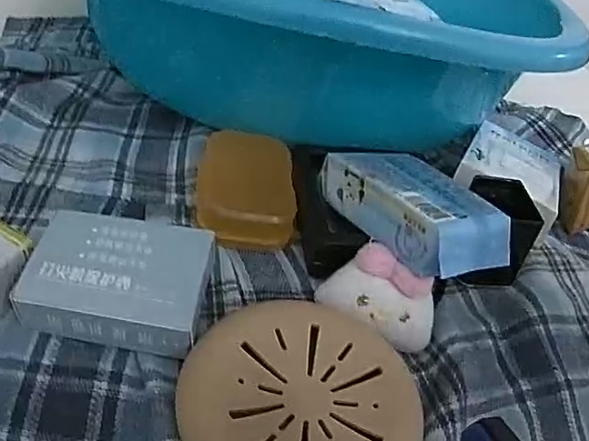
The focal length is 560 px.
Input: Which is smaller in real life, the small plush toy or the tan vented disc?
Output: The small plush toy.
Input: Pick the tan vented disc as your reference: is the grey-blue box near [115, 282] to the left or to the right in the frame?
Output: Left.
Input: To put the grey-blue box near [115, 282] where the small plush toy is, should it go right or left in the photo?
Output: Right.
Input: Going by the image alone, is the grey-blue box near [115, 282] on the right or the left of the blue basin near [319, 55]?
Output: Left.
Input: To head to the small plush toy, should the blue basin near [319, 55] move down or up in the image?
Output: Down.
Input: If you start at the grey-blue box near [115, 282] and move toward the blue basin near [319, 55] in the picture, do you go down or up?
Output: Up.
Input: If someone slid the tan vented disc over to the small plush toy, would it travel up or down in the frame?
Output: Up.
